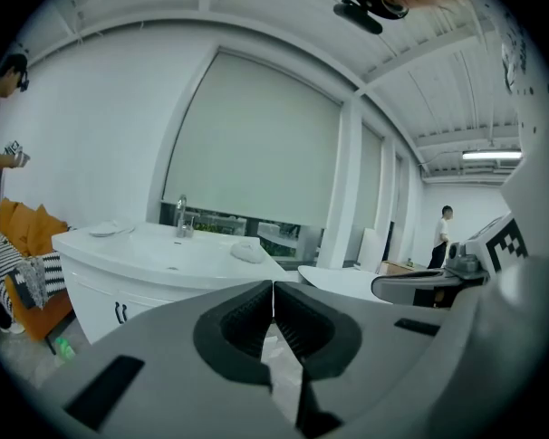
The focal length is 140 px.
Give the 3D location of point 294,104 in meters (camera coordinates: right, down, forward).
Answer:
(0.209, -1.143, 1.096)

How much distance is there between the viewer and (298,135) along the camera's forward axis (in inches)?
45.60

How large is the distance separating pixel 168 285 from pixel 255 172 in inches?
37.50

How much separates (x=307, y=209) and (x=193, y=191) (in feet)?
3.33

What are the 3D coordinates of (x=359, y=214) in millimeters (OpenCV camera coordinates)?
(1122, -65, 1645)

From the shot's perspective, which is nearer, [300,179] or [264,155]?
[264,155]

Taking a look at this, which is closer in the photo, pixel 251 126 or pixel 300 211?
pixel 251 126

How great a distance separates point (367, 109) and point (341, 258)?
1951mm

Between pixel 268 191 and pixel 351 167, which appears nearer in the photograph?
pixel 268 191

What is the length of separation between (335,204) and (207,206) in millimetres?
1233

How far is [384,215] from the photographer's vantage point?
1.73 m

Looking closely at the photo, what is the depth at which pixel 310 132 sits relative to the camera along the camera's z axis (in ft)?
3.95

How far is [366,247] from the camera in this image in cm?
193.2

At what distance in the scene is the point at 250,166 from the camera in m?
1.04

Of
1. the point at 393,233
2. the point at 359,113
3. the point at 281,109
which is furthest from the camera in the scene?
the point at 393,233

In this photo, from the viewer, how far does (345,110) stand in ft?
4.20

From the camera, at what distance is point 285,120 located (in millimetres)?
1090

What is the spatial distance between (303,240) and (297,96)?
1724 millimetres

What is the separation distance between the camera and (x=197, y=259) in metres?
0.59

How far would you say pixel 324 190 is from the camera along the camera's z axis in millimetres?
1360

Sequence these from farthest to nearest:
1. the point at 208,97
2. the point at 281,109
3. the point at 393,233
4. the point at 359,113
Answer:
the point at 393,233 > the point at 359,113 > the point at 281,109 > the point at 208,97

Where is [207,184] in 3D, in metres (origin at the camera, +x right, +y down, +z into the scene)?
(-0.500, -0.264, 0.939)

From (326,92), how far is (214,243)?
6.560 ft
